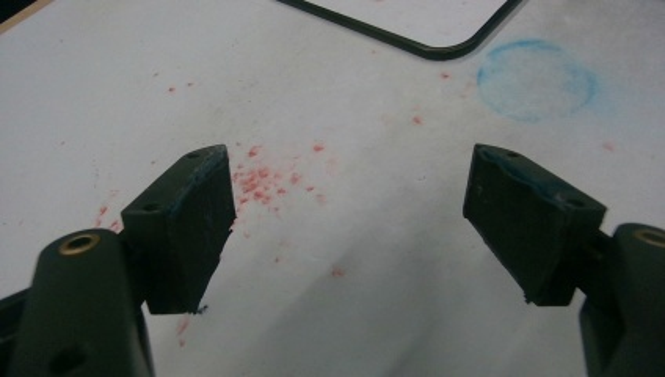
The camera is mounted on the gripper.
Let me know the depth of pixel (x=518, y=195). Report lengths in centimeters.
~8.5 centimeters
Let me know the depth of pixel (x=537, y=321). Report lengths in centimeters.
~10.2 centimeters
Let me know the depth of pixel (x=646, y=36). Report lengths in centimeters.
~14.4 centimeters
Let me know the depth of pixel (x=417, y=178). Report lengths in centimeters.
~13.6 centimeters
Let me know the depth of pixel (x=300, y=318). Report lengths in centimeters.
~11.9 centimeters
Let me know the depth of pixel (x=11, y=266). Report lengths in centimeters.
~16.1 centimeters
